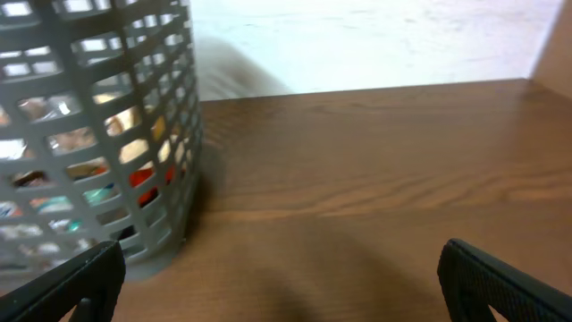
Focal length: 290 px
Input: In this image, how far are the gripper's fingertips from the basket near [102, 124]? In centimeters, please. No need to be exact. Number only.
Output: 14
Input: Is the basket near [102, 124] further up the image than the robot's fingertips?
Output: yes
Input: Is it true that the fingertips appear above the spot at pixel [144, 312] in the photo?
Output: yes
